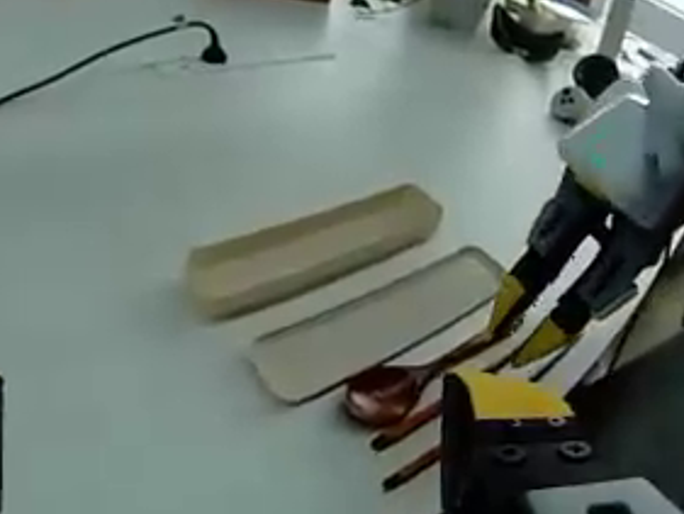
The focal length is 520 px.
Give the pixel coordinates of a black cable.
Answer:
(18,96)

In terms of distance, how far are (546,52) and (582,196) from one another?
2.472 feet

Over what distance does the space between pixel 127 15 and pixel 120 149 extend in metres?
0.416

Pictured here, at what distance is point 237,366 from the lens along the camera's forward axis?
32.1 centimetres

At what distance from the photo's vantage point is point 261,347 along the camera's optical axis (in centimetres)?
33.7

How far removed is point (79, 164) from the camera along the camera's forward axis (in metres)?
0.430

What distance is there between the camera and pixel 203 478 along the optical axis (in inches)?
10.31

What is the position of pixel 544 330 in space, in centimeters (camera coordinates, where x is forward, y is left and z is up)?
(32.6, -13.5, -5.3)

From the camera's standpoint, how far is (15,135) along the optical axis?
17.32 inches

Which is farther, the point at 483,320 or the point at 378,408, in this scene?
the point at 483,320

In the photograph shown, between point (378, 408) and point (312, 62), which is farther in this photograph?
point (312, 62)

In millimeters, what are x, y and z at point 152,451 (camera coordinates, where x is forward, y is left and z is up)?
(265, 100, -115)

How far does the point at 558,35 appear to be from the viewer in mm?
914

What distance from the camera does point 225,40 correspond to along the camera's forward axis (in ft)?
2.327

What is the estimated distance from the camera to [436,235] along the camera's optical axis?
0.457m

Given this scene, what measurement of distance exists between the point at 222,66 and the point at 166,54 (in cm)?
8.5

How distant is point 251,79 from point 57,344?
0.438 meters

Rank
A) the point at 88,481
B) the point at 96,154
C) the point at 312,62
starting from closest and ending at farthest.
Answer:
the point at 88,481 < the point at 96,154 < the point at 312,62

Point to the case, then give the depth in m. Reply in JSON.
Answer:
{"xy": [310, 247], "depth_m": 0.405}
